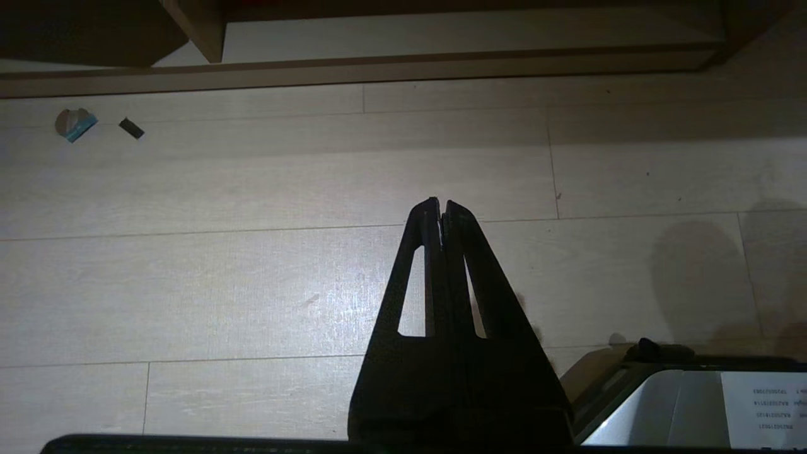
### What width must the gripper clear to close on the small grey-and-blue scrap @ (78, 127)? No need to be exact.
~6 cm.

### How far off is the white label @ (765, 400) from the small grey-and-blue scrap @ (78, 127)? No need to be exact.
~99 cm.

### Find the distance between the white label @ (765, 400) and the camera. No need to be exact.
~36 cm.

